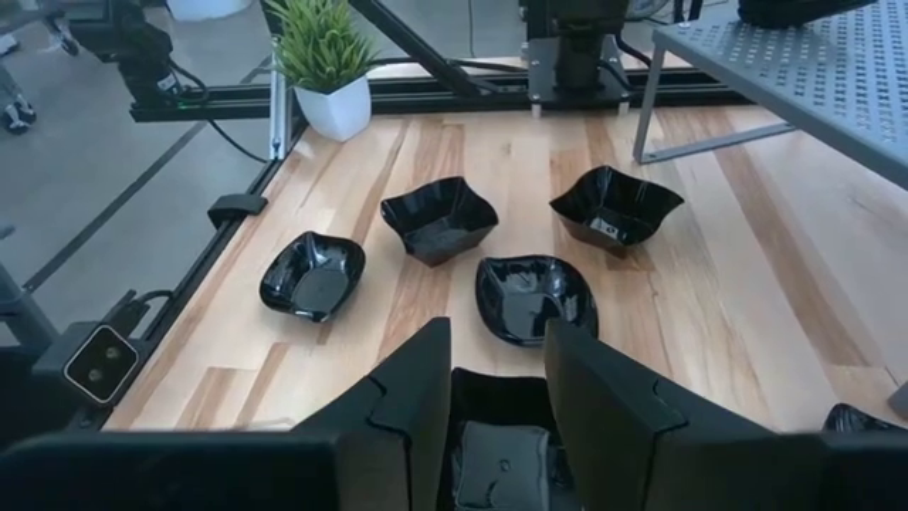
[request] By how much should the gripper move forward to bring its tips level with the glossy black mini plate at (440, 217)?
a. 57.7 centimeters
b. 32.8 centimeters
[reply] b
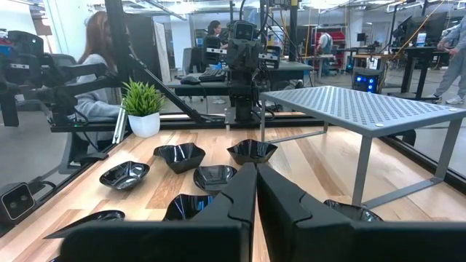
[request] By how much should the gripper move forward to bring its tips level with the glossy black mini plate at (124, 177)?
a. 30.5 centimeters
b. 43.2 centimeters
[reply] a
